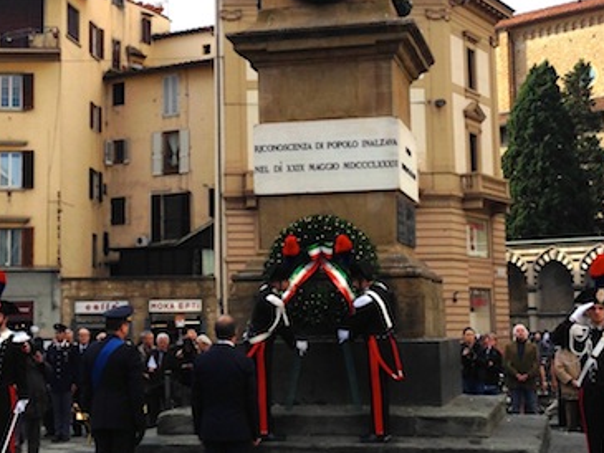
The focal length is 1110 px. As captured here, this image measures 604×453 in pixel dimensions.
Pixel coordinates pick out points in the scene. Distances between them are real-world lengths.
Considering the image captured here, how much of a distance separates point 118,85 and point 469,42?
1435 centimetres

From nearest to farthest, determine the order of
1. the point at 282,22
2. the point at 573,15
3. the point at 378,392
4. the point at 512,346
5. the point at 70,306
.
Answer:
the point at 378,392 < the point at 282,22 < the point at 512,346 < the point at 70,306 < the point at 573,15

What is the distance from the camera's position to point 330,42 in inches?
453

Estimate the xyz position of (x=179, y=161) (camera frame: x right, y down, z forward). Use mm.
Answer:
(-4900, -2616, 44305)

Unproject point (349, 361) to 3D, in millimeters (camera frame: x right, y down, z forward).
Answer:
(446, 1259, 10448)

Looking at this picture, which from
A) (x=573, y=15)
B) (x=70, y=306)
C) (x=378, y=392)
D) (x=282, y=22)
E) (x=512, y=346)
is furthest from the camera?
(x=573, y=15)

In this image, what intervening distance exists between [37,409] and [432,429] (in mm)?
4264

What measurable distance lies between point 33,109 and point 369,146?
31274 millimetres

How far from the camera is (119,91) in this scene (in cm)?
4566

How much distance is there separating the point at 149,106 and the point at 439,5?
12377 mm

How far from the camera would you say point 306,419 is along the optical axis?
10.4 metres

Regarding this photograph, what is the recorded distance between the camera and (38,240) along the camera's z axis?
39.9 m

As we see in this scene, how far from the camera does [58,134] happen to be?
1610 inches

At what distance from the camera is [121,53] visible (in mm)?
47989

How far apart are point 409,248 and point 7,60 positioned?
31.8 metres

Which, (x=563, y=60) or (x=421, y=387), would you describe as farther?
(x=563, y=60)

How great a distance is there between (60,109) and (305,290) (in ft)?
104

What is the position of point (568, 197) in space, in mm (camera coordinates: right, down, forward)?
(12324, -1348, 52196)

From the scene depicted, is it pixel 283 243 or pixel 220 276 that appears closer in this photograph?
pixel 283 243

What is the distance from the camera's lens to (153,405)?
1789 centimetres

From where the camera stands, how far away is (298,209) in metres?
11.5

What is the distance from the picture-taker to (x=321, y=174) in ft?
37.5

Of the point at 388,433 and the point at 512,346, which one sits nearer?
the point at 388,433
